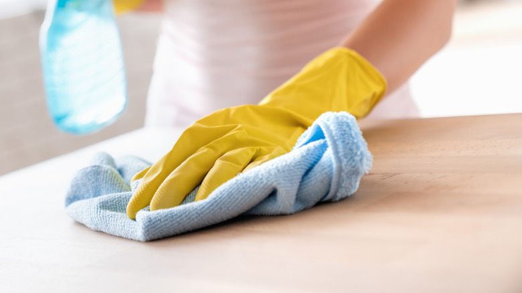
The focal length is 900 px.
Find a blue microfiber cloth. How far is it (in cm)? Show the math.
Pixel: (239, 195)
Opposite edges: (68, 214), (371, 158)
Span in the image = √((371 - 68)² + (214 - 158)²) = 308 px
Physical span ≈ 23.7 cm
Distance = focal length × physical span / span in the image = 900 × 23.7 / 308 = 69.3 cm
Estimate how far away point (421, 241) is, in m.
0.615
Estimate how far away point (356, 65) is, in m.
0.924
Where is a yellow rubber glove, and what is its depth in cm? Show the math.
Pixel: (257, 130)
Opposite edges: (126, 210), (371, 65)
Span in the image = √((371 - 126)² + (210 - 65)²) = 285 px
Physical span ≈ 26.7 cm
Distance = focal length × physical span / span in the image = 900 × 26.7 / 285 = 84.3 cm
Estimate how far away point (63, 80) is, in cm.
107.4
